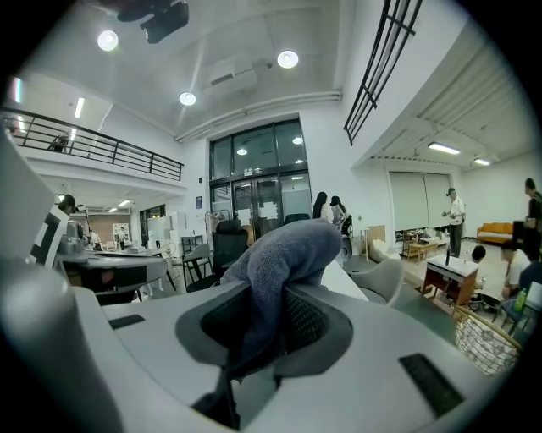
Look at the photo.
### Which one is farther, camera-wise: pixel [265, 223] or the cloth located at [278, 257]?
Pixel [265, 223] is the more distant one.

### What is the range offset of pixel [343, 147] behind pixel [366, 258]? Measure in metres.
Depth difference is 0.7 m.

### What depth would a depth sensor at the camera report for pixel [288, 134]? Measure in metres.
Close to 3.8 m.

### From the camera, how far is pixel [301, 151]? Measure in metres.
The depth is 3.7 m.

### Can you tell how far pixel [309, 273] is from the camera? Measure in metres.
0.1 m from the camera.

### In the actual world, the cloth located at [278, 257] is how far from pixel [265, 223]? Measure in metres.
It comes to 3.9 m.

